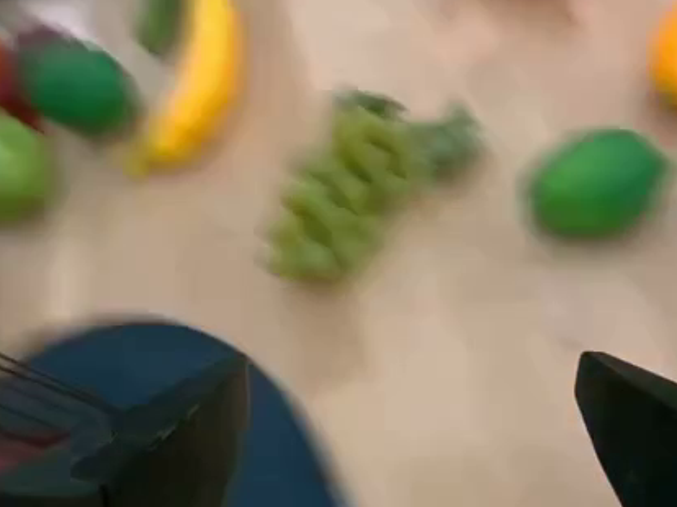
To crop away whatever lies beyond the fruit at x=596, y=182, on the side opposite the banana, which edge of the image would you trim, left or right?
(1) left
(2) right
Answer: 2
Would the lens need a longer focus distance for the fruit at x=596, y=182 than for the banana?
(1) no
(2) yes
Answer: 1
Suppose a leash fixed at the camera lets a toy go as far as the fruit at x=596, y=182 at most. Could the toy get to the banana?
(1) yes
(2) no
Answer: 2
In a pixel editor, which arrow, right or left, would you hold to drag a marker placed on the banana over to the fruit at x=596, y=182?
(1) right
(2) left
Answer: 1
